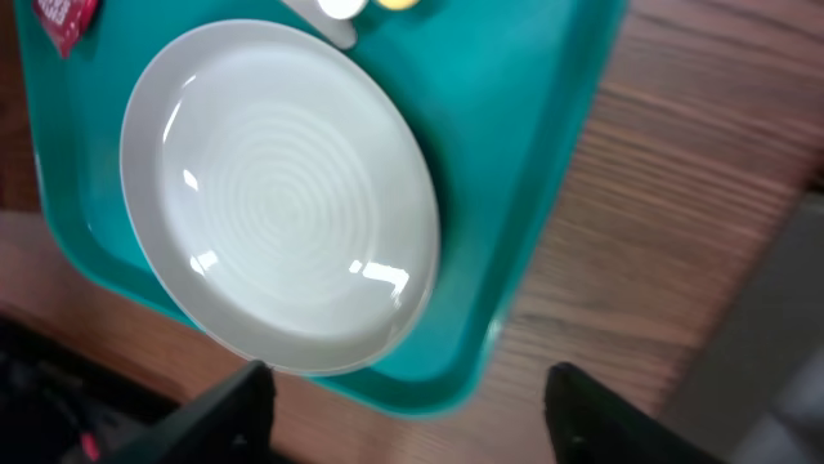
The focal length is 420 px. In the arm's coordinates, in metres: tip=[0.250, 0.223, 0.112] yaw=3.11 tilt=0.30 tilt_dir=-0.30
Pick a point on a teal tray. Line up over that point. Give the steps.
Teal tray: pixel (484, 66)
Where the gripper would land: (481, 223)
Gap right in the image ≈ -0.002 m
Gap up in the image ≈ 0.070 m
Image right, in the arm's axes = (cos(yaw), sin(yaw)) = (cos(3.11), sin(3.11)) = (-1.000, 0.032)
Image up, in the arm's axes = (-sin(yaw), cos(yaw)) = (-0.032, -1.000)
Move = gap right × image right + gap up × image up = -0.002 × (-1.000, 0.032) + 0.070 × (-0.032, -1.000) = (0.000, -0.070) m
Goal = tip + move = (0.250, 0.223) + (0.000, -0.070) = (0.250, 0.153) m
Distance to move = √(0.000² + (-0.070)²) = 0.070 m
Already lined up (within 0.02 m)? 0.070 ≥ 0.02, so no
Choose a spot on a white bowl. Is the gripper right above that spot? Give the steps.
White bowl: pixel (278, 192)
Where the gripper would land: (481, 223)
Gap right in the image ≈ -0.111 m
Gap up in the image ≈ 0.005 m
Image right, in the arm's axes = (cos(yaw), sin(yaw)) = (cos(3.11), sin(3.11)) = (-1.000, 0.032)
Image up, in the arm's axes = (-sin(yaw), cos(yaw)) = (-0.032, -1.000)
Move = gap right × image right + gap up × image up = -0.111 × (-1.000, 0.032) + 0.005 × (-0.032, -1.000) = (0.111, -0.009) m
Goal = tip + move = (0.250, 0.223) + (0.111, -0.009) = (0.361, 0.214) m
Distance to move = √(0.111² + (-0.009)²) = 0.111 m
Lined up (within 0.02 m)? 0.111 ≥ 0.02, so no
